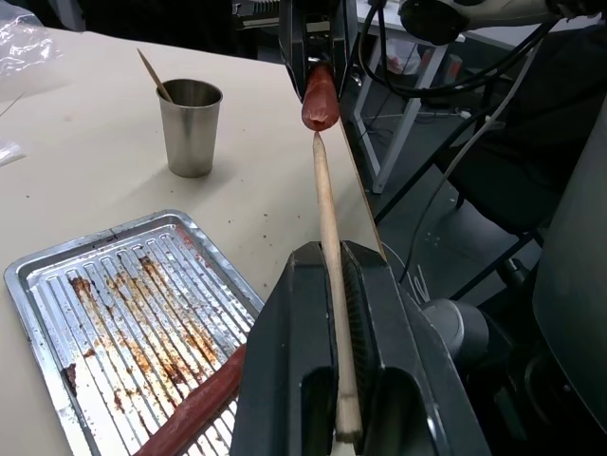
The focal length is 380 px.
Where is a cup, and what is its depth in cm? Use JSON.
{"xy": [189, 126], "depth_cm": 36.3}
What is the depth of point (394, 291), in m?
0.071
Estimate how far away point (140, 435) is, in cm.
20.8
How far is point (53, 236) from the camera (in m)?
0.299
